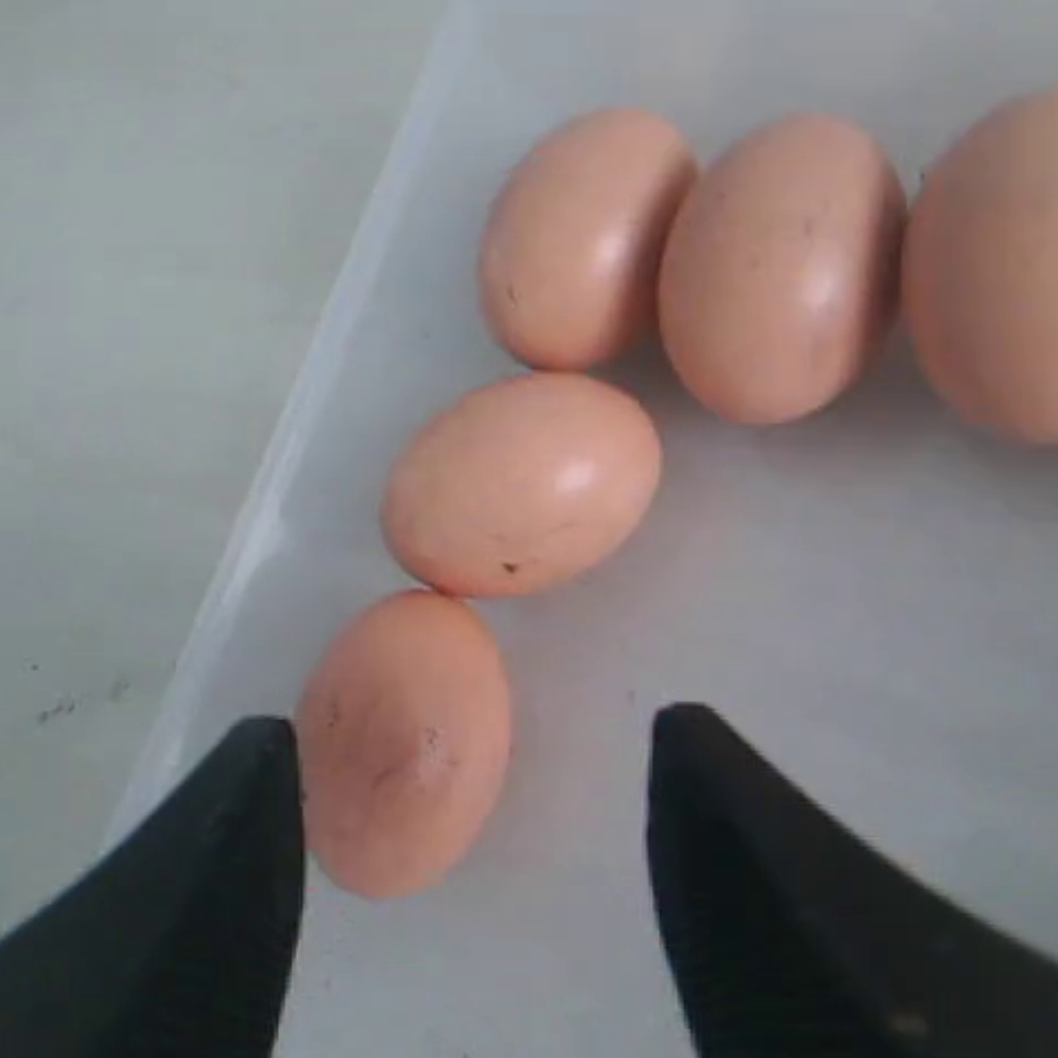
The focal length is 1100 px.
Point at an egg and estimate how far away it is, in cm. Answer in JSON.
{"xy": [573, 241], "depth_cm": 20.3}
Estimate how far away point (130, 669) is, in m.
0.299
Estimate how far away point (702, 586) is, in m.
0.216
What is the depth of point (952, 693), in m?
0.186
